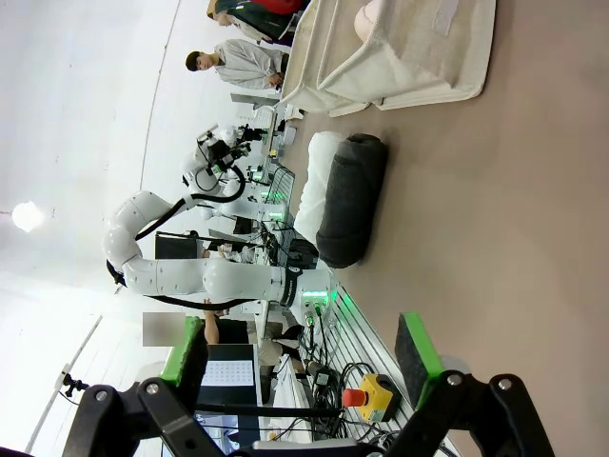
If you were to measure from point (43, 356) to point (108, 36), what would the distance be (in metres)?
3.805

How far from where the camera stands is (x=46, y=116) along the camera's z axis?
338.8cm

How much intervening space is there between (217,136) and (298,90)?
0.541 m

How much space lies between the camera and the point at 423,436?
0.073 meters

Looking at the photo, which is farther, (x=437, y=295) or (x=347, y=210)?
(x=347, y=210)

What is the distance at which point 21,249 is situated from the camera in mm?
3605

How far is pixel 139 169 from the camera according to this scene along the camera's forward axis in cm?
387.9

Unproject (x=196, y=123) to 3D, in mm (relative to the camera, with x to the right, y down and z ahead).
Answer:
(-1335, -1372, 3947)

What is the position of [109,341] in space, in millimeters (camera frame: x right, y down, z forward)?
(-2015, 1094, 3053)

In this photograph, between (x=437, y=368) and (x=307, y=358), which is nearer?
(x=437, y=368)

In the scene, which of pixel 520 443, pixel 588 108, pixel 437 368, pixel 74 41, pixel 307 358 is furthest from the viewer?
pixel 74 41

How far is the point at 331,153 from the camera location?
0.634m

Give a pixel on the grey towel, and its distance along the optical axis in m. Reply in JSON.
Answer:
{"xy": [350, 196], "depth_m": 0.505}

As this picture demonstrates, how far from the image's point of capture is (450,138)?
1.177 ft

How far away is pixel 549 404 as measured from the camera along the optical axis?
18.4 centimetres

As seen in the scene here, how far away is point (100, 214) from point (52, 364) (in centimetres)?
206.4

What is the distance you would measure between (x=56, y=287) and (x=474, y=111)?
481.0 cm

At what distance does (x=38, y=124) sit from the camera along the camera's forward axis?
3378 mm
